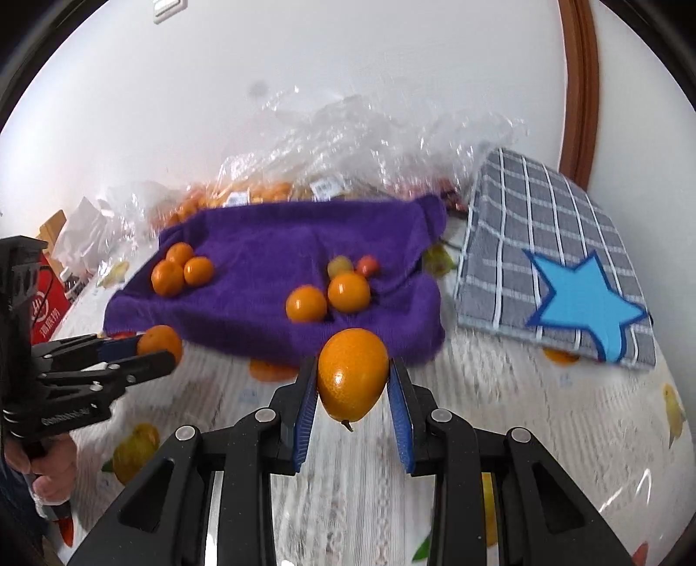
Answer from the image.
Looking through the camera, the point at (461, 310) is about 200 mm away.
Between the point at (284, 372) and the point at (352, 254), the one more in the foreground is the point at (284, 372).
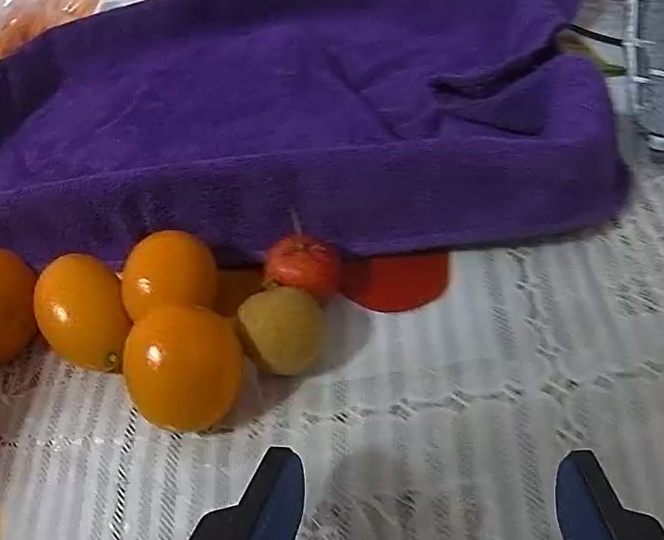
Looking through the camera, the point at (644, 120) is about 191 mm away.
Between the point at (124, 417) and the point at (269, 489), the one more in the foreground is the point at (269, 489).
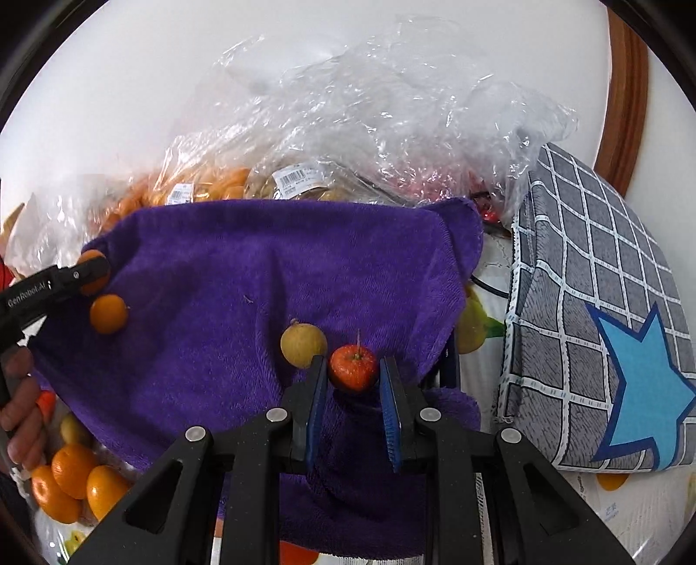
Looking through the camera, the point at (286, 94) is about 245 mm away.
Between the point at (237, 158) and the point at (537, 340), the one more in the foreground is the point at (537, 340).
